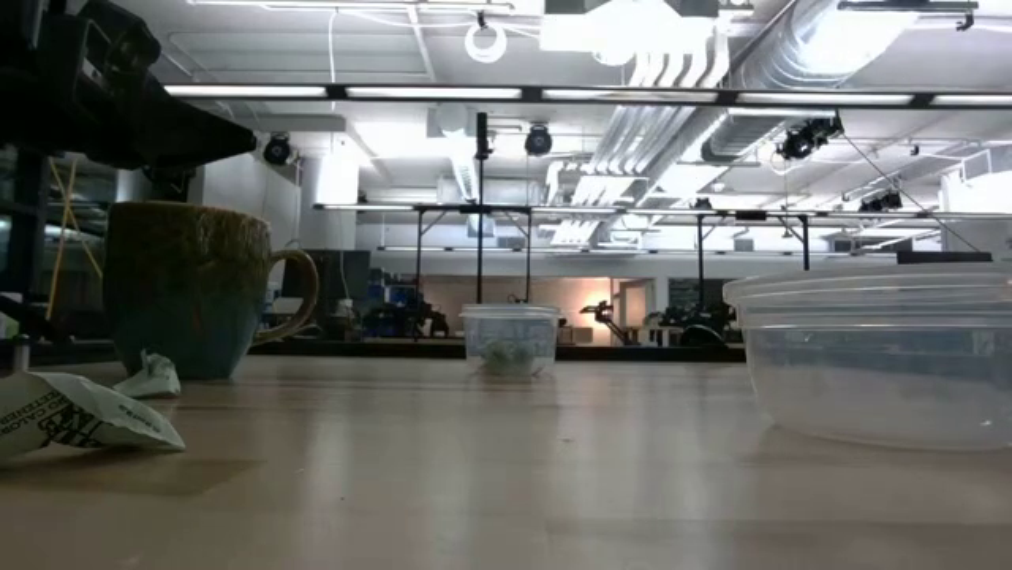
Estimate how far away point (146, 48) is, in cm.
40.9
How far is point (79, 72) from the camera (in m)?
0.302
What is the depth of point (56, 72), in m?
0.299
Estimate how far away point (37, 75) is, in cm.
29.7
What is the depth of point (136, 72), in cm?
35.4
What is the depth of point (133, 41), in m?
0.392
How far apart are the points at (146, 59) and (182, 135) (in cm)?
9.8
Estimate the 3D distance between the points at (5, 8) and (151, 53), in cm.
8.5
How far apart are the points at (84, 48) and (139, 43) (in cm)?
11.2
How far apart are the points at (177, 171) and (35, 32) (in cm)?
13.1
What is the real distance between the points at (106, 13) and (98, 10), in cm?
0.5
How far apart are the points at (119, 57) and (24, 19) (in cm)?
6.3
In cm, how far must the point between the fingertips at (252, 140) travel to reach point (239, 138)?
1.6
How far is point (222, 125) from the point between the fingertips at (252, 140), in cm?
2.5
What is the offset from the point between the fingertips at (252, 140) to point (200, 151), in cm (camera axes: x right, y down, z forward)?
-4.2, 0.9, 0.1
